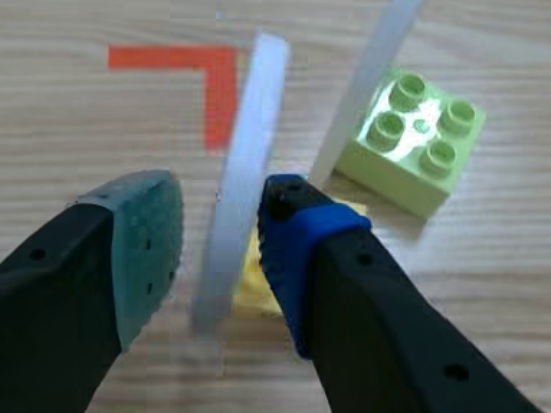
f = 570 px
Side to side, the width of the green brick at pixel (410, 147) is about 3.0 cm.
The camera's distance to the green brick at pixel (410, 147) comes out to 15.9 cm.
